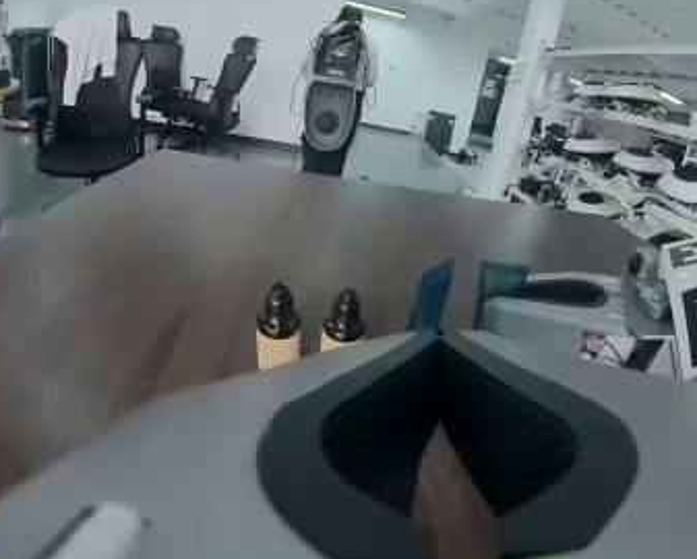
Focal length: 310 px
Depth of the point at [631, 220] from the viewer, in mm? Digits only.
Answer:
1385
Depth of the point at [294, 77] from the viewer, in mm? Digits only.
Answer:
2903
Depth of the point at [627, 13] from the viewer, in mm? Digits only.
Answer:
1652
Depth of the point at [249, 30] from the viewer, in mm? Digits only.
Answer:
2585
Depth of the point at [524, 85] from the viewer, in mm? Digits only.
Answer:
1995
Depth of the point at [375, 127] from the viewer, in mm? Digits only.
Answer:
5177
